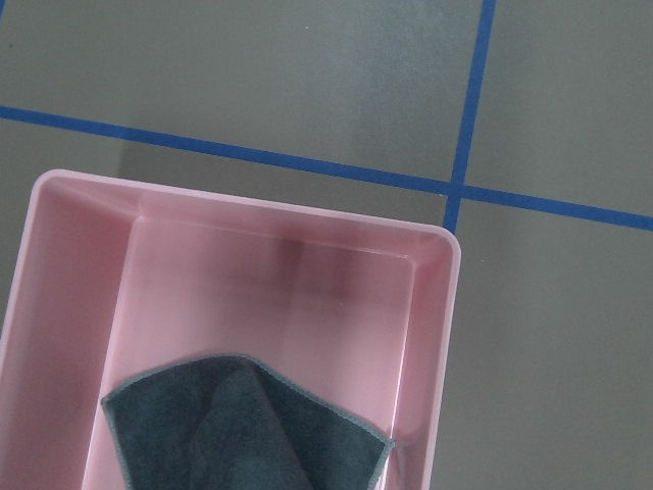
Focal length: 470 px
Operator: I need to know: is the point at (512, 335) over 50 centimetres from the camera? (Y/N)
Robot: N
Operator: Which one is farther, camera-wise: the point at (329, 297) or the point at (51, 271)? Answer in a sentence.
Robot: Comparing how far the point at (329, 297) and the point at (51, 271) are from the camera, the farther is the point at (329, 297).
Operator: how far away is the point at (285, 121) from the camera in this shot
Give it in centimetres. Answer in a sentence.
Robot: As far as I can tell, the point at (285, 121) is 37.4 centimetres from the camera.
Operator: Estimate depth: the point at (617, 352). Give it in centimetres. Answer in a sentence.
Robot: The z-distance from the camera to the point at (617, 352) is 34.1 centimetres.
